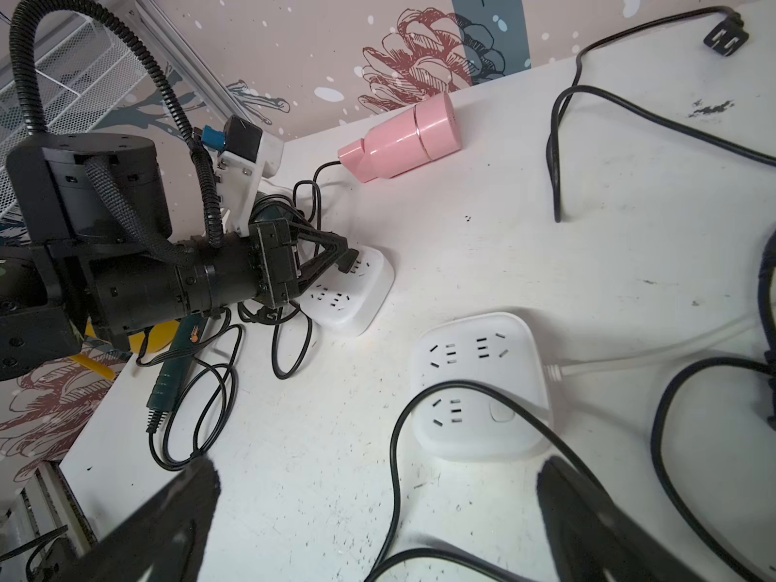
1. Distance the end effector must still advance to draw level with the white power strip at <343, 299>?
about 247 mm
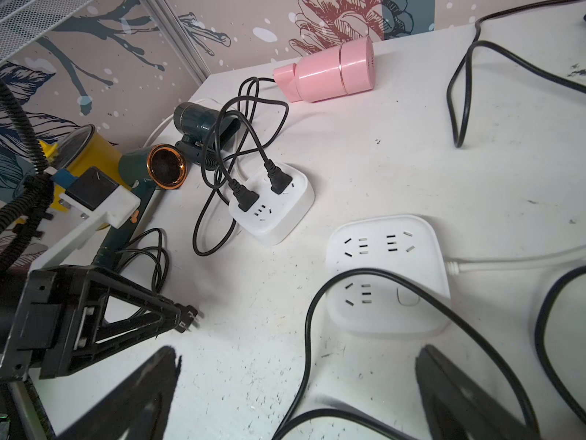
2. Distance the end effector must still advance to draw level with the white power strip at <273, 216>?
about 202 mm
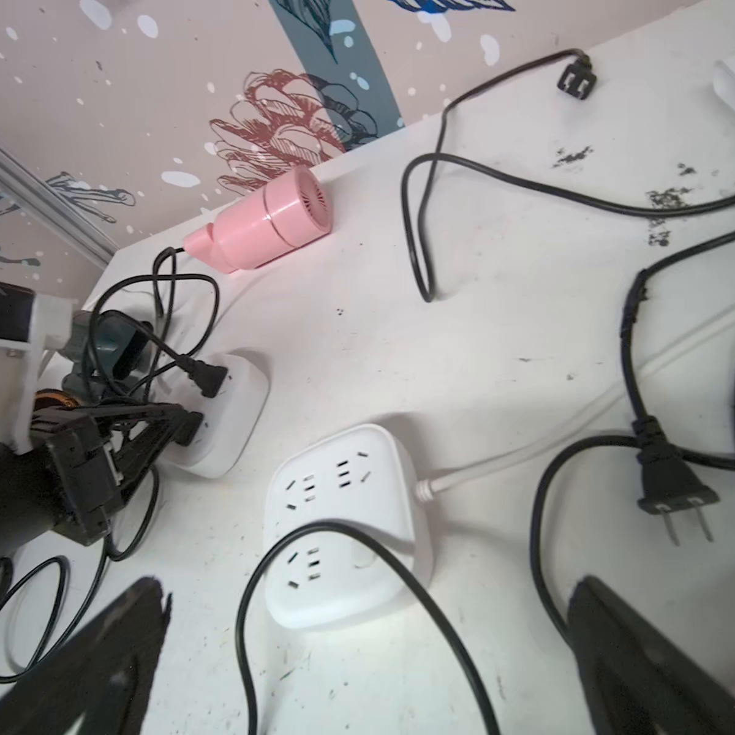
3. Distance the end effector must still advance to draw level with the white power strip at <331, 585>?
about 84 mm
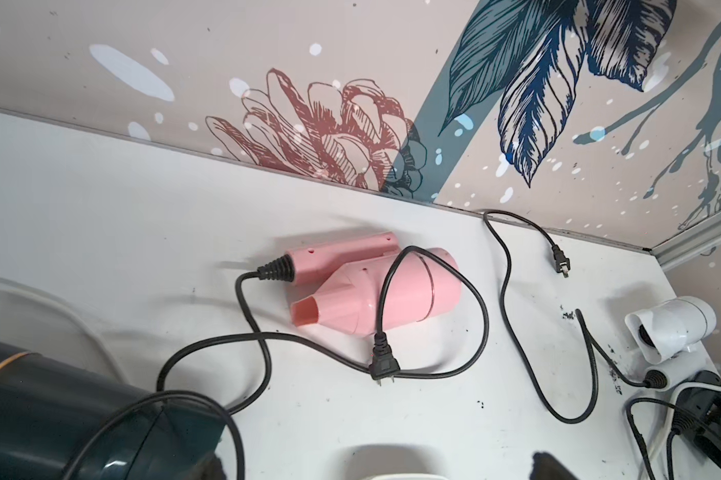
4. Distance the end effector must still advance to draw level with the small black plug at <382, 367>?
about 180 mm
